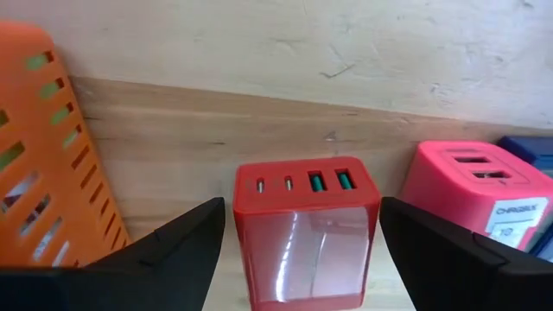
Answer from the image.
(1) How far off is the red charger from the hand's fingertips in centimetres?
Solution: 2.8 cm
